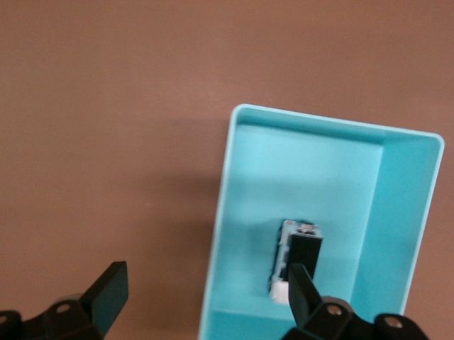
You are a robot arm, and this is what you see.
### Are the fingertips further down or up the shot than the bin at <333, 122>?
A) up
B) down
B

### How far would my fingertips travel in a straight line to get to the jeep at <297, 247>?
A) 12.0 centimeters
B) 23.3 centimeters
B

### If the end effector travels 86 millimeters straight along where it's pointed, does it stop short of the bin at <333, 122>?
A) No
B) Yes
B

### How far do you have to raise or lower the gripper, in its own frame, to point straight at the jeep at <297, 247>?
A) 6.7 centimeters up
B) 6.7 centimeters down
B

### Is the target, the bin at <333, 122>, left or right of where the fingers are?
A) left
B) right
B

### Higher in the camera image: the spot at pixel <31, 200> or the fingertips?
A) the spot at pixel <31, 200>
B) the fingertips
A

